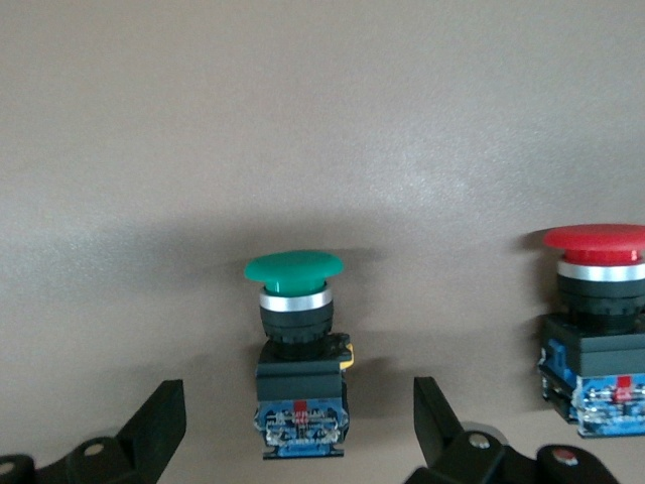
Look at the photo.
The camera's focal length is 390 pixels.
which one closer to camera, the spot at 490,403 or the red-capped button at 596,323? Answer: The red-capped button at 596,323
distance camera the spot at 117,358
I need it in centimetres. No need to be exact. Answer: 18 centimeters
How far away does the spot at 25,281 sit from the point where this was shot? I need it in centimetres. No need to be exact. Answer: 18 centimeters
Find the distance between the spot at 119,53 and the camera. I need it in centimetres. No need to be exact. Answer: 17 centimeters
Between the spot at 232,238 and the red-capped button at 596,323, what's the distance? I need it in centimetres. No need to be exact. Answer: 15 centimeters
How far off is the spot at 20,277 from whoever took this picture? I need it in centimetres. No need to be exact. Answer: 18 centimeters
